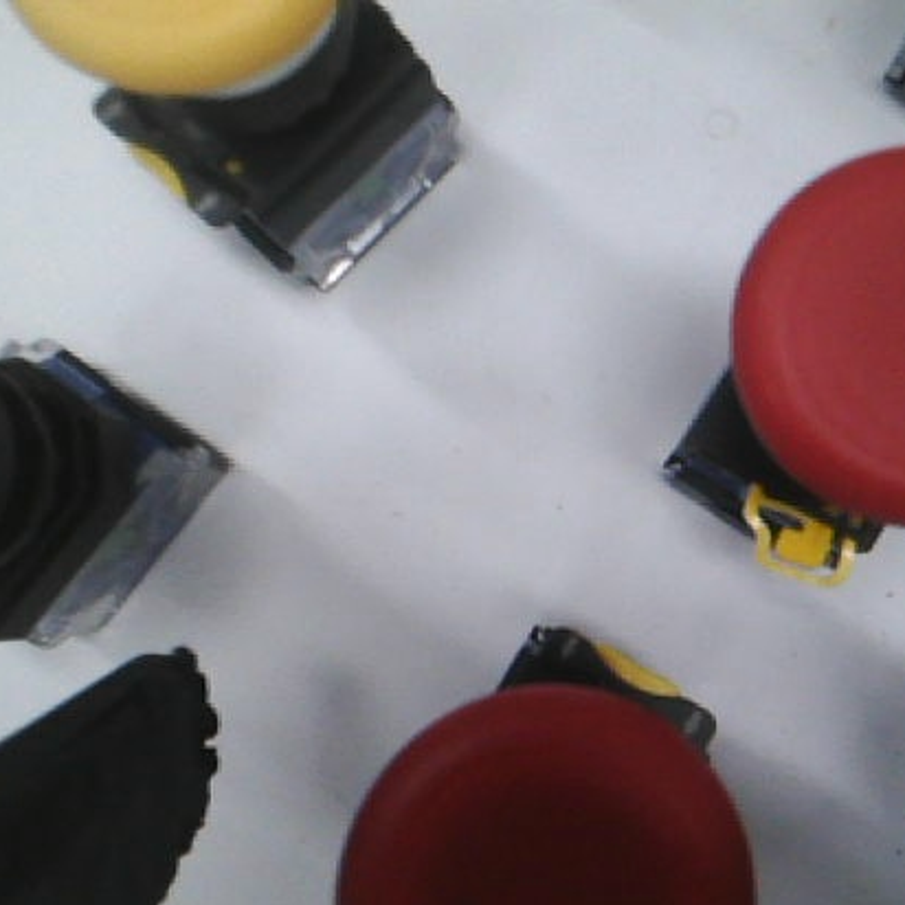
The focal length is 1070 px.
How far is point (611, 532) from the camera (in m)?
0.175
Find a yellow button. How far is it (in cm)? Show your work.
Position in the image: (150, 45)
Edges: (51, 47), (306, 47)
Span in the image = 306 - 51 = 255 px
True span: about 2.5 cm
Distance from the camera = focal length * true span / span in the image = 1070 * 2.5 / 255 = 10.5 cm
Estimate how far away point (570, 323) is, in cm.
17.9
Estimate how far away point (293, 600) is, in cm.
17.4
